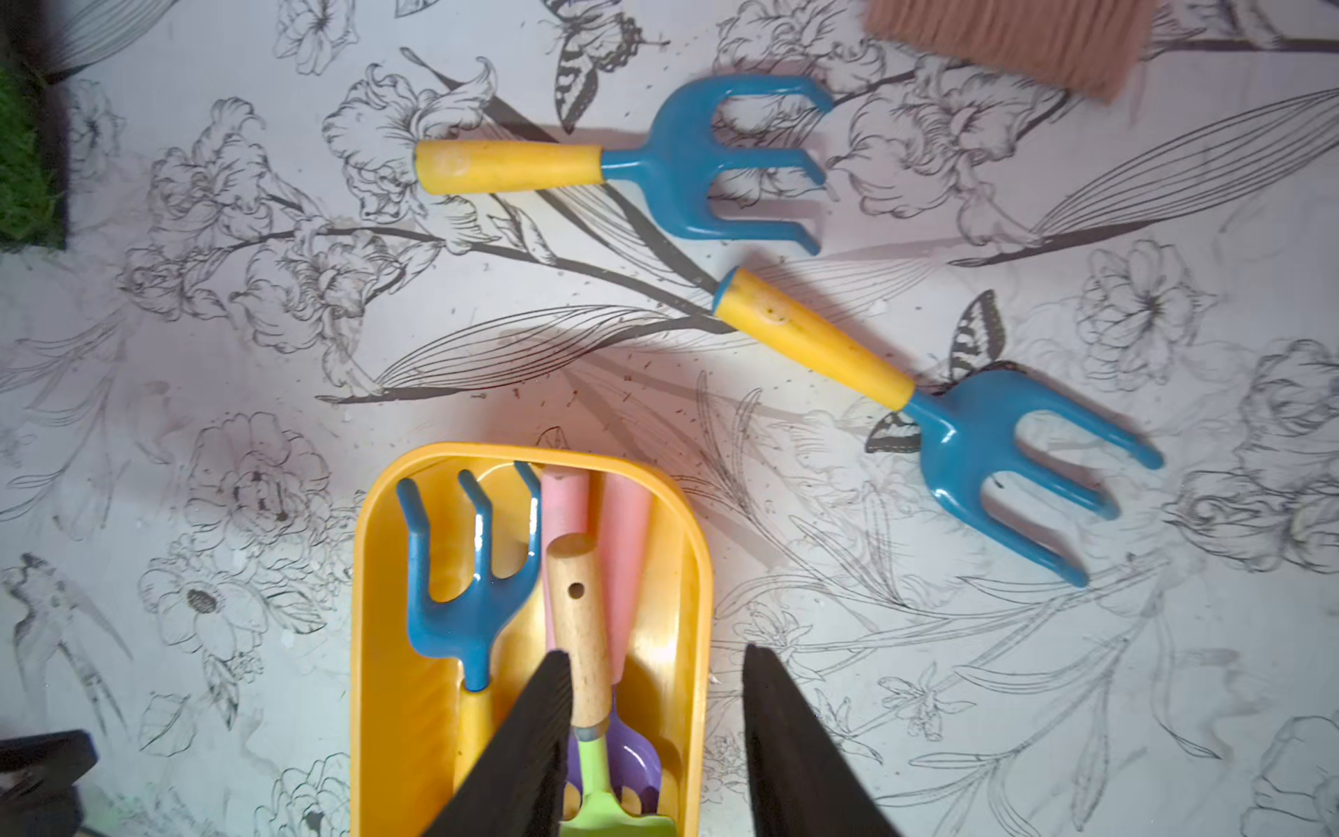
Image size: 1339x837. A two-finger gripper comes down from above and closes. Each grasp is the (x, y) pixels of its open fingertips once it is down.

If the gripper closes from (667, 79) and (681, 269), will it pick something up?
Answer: Yes

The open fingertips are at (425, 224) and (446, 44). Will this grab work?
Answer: No

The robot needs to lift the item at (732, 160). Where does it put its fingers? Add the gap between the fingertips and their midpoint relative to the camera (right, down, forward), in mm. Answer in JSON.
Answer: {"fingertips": [[617, 213], [624, 136]], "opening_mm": 36, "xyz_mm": [-19, -114, 246]}

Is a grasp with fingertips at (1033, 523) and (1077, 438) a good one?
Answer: No

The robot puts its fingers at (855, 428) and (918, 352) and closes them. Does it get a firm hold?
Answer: Yes

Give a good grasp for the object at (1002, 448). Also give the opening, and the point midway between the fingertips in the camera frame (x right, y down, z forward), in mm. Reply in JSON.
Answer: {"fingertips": [[889, 441], [933, 365]], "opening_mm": 40, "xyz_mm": [125, -3, 233]}

